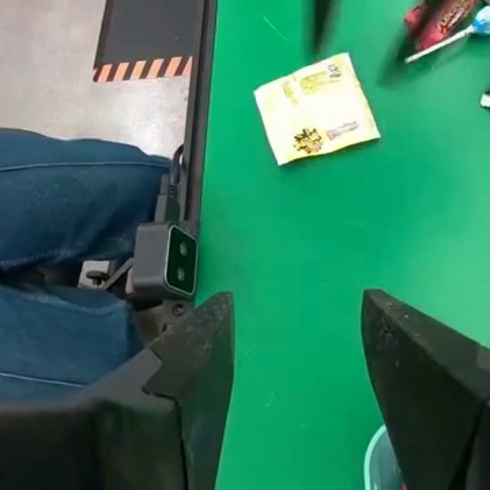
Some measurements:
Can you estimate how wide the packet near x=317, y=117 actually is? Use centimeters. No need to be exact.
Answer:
Approximately 8 centimeters.
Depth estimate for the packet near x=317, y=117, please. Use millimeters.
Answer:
About 339 millimeters from the camera.
